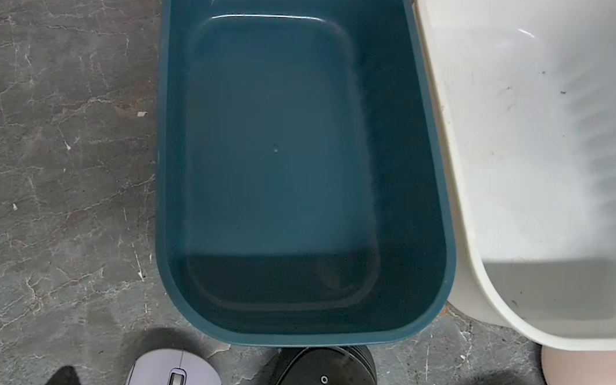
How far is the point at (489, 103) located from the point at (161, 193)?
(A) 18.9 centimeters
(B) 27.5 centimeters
B

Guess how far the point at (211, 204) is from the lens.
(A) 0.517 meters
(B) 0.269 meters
B

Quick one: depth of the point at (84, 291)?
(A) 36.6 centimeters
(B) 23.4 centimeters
B

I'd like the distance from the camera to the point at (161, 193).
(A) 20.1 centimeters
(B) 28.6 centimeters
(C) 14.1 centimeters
A

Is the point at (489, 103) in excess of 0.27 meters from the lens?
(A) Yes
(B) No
A

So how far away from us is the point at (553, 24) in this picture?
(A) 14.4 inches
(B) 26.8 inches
A

